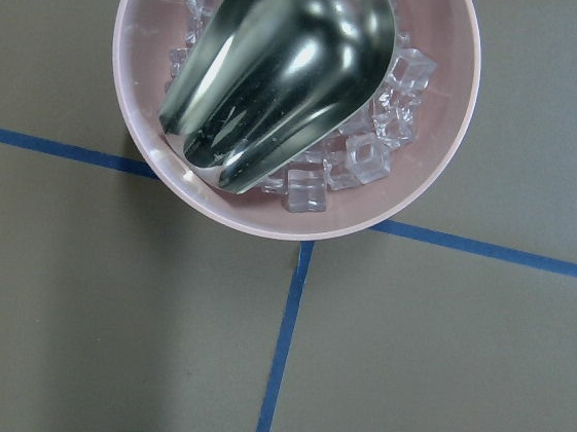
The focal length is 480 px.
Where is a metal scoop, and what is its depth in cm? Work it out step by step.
Location: (294, 50)
Opposite edges: (223, 3), (370, 96)
Apparent size = sqrt((370 - 223)^2 + (96 - 3)^2) = 174 px
Real size: about 9.7 cm
Distance = focal length * real size / apparent size = 480 * 9.7 / 174 = 26.8 cm
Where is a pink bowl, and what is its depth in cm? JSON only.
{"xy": [436, 7], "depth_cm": 28.9}
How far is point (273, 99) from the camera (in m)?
0.279
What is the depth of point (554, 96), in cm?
36.5
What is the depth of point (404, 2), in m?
0.307
